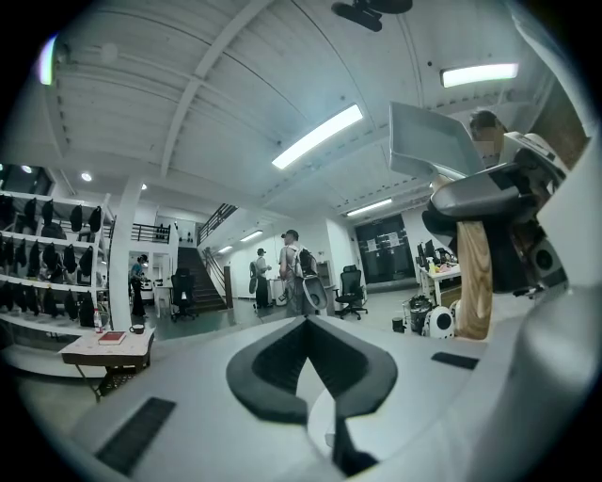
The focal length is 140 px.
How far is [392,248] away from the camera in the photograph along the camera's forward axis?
4.516 metres

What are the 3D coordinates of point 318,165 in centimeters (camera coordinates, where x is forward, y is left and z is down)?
(214.5, -26.2, -127.0)

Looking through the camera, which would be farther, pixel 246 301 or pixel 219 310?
pixel 246 301

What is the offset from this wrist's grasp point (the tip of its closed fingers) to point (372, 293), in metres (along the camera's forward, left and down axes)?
(4.572, -2.505, 1.765)

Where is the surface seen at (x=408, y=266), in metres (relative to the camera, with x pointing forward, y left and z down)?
(4.168, -3.630, 0.819)

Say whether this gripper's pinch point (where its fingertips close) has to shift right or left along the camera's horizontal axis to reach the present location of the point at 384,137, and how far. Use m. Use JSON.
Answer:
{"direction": "right", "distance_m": 1.124}

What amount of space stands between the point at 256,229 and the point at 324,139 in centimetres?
384.5

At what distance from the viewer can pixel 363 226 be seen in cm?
517.3

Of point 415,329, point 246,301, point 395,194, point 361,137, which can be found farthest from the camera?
point 246,301

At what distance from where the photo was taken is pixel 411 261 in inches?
162.24

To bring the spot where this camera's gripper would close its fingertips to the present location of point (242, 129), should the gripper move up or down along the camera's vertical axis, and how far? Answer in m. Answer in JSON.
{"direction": "up", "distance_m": 1.475}

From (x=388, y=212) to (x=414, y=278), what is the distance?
243.6cm

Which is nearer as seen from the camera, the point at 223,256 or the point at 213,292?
the point at 213,292

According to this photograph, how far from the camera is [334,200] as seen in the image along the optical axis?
12.115ft

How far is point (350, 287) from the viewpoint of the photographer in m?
3.171

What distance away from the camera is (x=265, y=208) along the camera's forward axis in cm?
318.6

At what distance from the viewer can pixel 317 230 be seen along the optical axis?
3589 millimetres

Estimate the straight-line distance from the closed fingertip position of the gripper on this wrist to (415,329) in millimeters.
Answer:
2330

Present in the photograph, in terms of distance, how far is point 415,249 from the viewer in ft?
13.031

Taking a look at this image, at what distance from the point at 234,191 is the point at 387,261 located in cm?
508.6

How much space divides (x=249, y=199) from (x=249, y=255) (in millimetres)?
2670

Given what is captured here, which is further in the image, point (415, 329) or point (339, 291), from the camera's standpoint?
point (339, 291)

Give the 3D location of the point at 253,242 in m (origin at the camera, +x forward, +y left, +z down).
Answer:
(4.972, 1.759, -0.018)

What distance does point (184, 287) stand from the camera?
2.392 m

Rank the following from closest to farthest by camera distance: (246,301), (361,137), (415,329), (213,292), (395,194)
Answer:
(415,329)
(361,137)
(395,194)
(213,292)
(246,301)

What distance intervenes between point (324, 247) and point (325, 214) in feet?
2.787

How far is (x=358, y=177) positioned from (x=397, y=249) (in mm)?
3141
